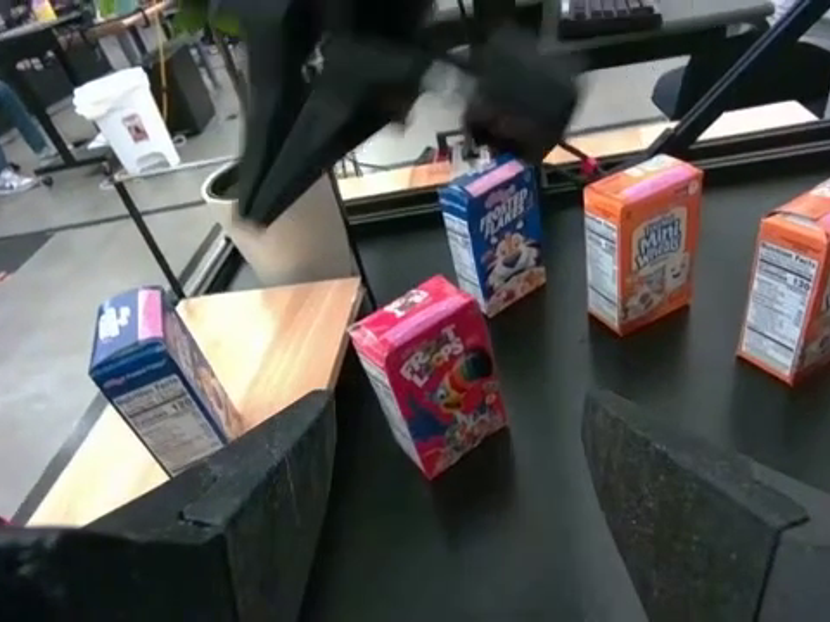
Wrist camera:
[request] Comparing the red box seen at (422, 339) with the orange box seen at (644, 199), which one lies farther from the fingertips of the gripper?
[reply] the orange box
[request] To bring the red box seen at (422, 339) over to the blue cereal box seen at (491, 199), does the robot need to move it down or up in the image?
[reply] up
[request] As pictured, are the gripper fingers to the left or the right of the blue cereal box seen at (491, 199)?
[reply] left
